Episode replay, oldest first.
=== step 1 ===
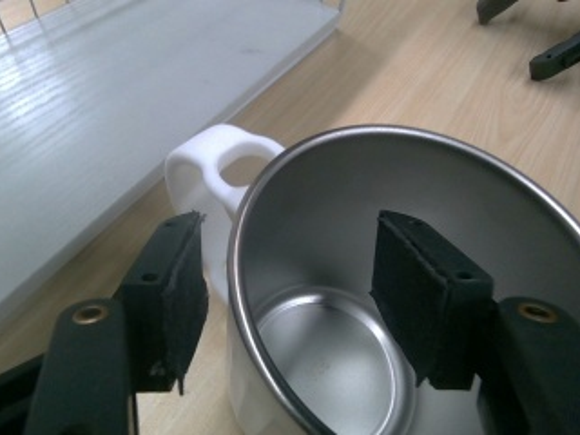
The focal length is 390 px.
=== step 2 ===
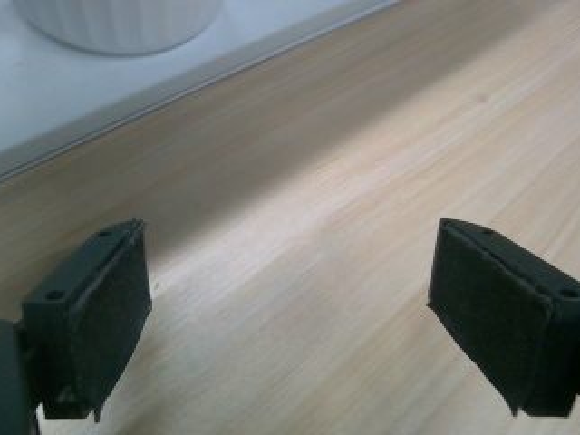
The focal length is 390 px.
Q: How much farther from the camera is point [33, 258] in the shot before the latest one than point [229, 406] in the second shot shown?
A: 1.9 inches
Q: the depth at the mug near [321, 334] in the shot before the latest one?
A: about 6.9 inches
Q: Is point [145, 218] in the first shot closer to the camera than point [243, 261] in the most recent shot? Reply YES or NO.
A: NO
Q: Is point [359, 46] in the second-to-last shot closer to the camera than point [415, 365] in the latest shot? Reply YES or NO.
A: NO
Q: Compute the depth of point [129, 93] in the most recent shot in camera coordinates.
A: about 5.3 inches
